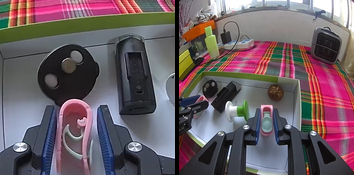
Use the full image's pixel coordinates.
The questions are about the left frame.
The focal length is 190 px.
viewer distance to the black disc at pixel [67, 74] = 13.0 cm
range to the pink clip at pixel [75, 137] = 10.6 cm
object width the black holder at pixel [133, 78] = 2.6 cm
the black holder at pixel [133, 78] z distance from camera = 13.0 cm
